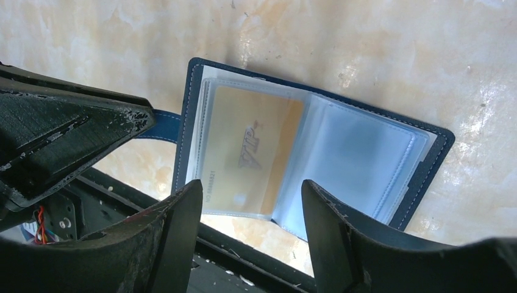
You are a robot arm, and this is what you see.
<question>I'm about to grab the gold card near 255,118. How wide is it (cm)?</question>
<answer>5 centimetres.</answer>
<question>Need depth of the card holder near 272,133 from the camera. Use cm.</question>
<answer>17 centimetres.</answer>
